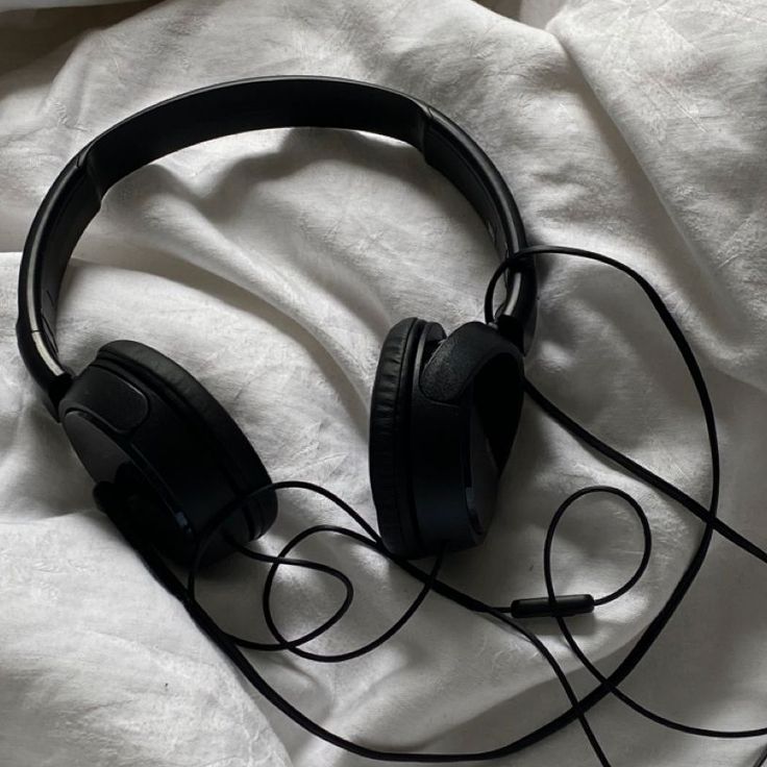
Distance, the over-ear headphone located at (x=192, y=427) to the headphone headband located at (x=238, y=119)? In cm, please. Roughly is fine. -> 14
Taking 60 cm as the threshold, is the plastic ear cup housing located at (x=441, y=434) beyond it from the camera? Reply YES or NO. -> NO
Which is nearest the camera out of the point at (x=93, y=170) and the ear cushion located at (x=394, y=438)? -> ear cushion located at (x=394, y=438)
